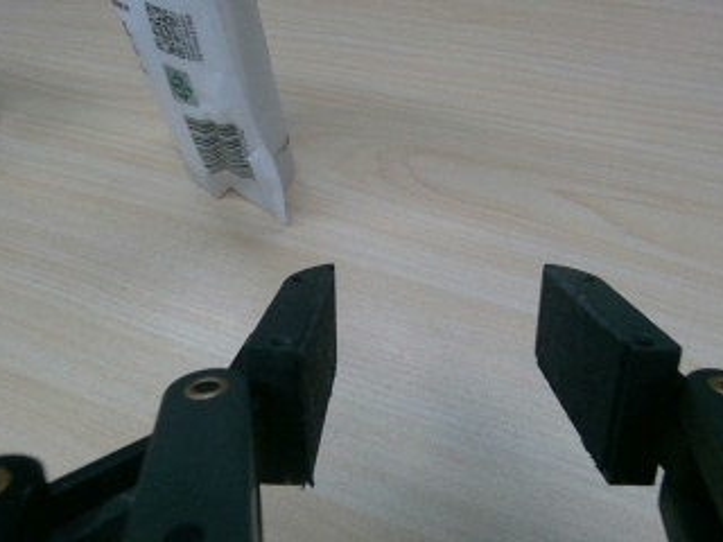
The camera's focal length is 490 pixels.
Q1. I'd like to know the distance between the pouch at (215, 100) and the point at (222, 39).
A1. 0.9 in

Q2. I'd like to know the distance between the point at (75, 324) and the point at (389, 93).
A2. 7.4 in

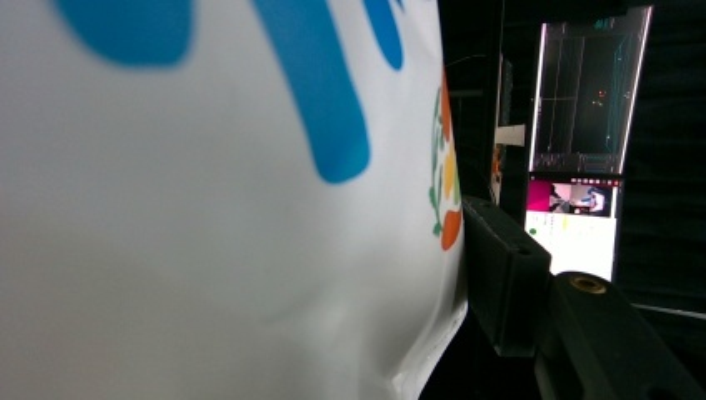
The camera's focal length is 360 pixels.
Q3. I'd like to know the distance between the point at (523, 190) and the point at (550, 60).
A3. 23.2 in

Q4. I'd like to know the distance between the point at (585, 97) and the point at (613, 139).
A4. 8.3 in

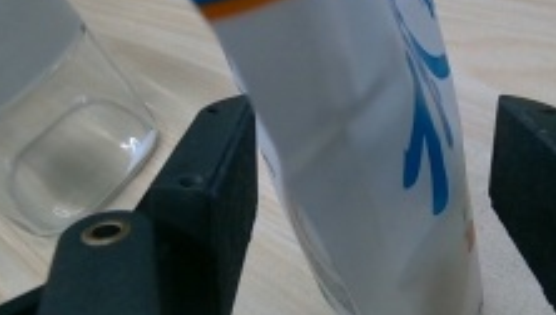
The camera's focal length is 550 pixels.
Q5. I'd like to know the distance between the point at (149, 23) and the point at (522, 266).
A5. 9.6 in

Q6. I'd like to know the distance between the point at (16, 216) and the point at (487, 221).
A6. 7.1 in

